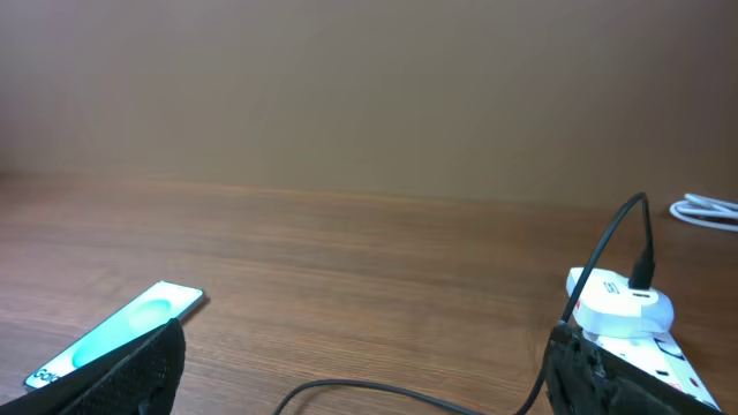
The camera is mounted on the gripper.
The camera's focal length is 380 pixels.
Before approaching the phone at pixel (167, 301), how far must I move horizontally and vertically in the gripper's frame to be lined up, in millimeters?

left: 204 mm, then down: 175 mm

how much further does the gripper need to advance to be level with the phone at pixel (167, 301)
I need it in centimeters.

23.3 cm

